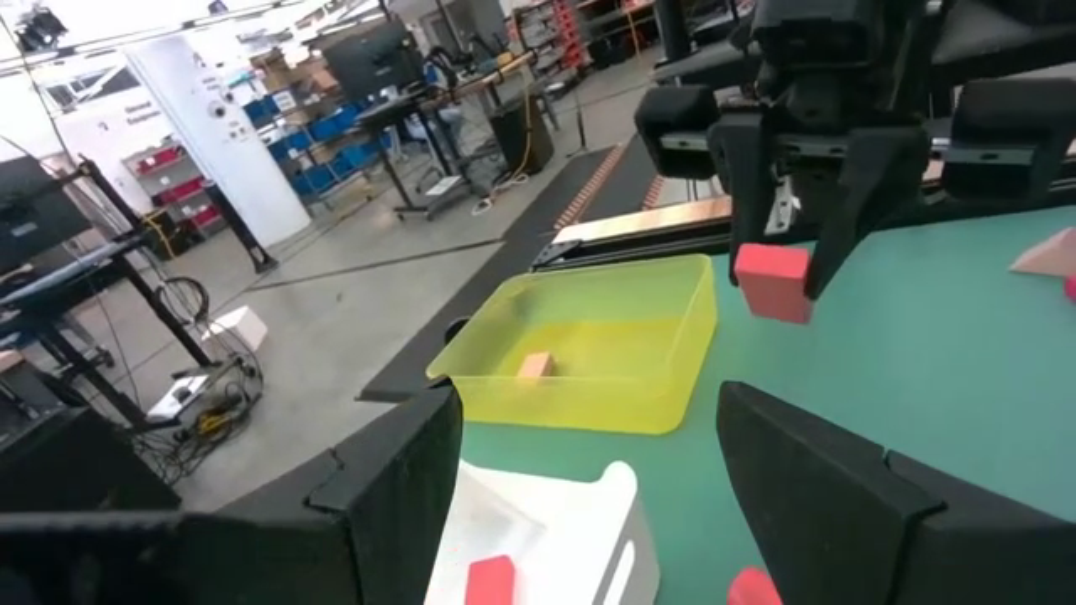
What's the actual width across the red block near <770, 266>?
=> Probably around 2.7cm.
